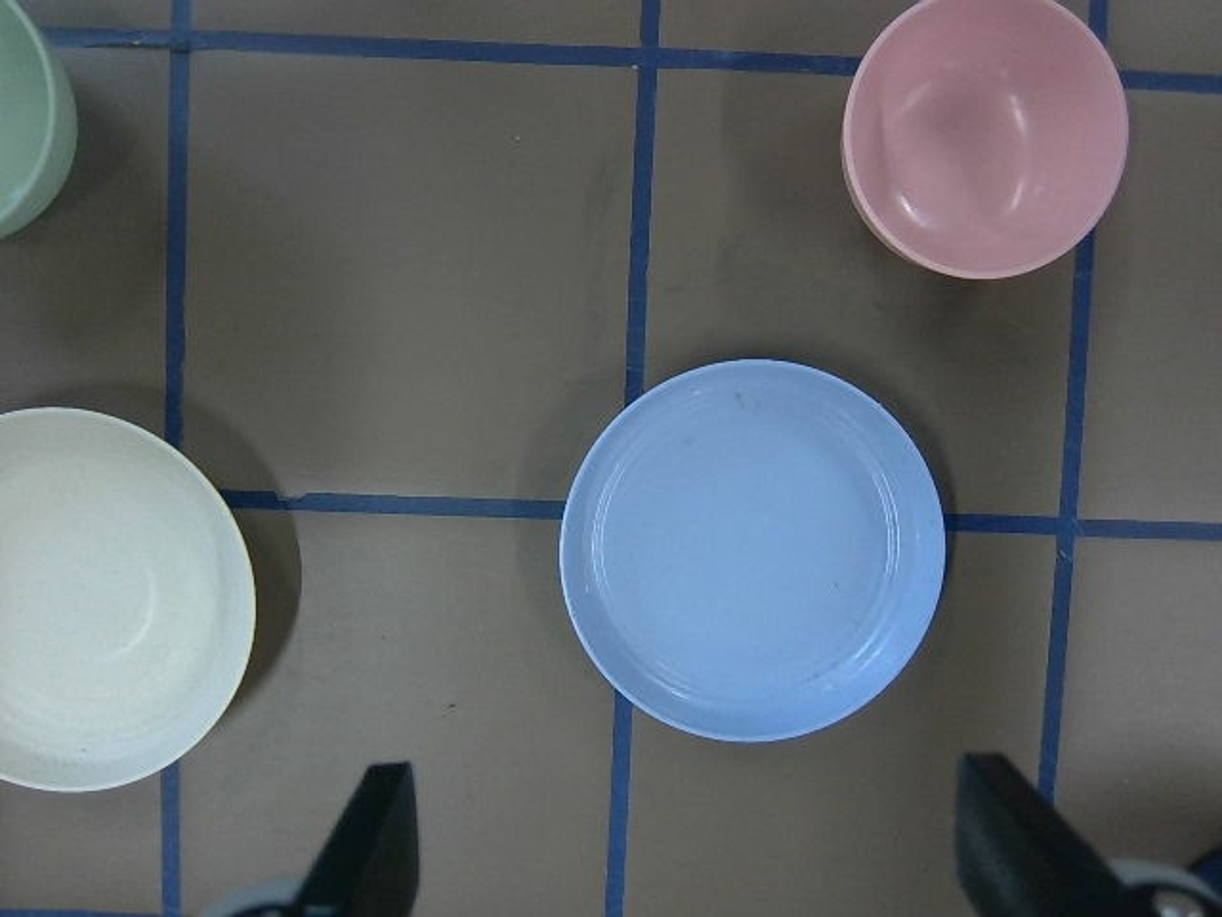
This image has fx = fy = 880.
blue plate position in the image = (753, 545)
